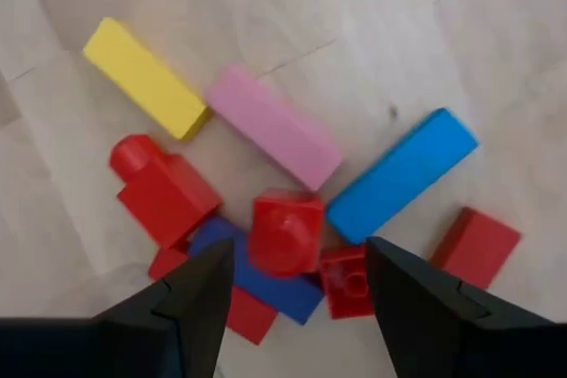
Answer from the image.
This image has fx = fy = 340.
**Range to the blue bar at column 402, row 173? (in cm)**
approximately 16.1 centimetres

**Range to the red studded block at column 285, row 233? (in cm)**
approximately 13.2 centimetres

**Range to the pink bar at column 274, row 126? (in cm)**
approximately 17.1 centimetres

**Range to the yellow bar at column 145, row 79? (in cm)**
approximately 17.7 centimetres

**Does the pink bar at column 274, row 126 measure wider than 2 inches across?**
no

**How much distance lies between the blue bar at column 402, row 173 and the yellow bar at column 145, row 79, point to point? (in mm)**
approximately 138 millimetres

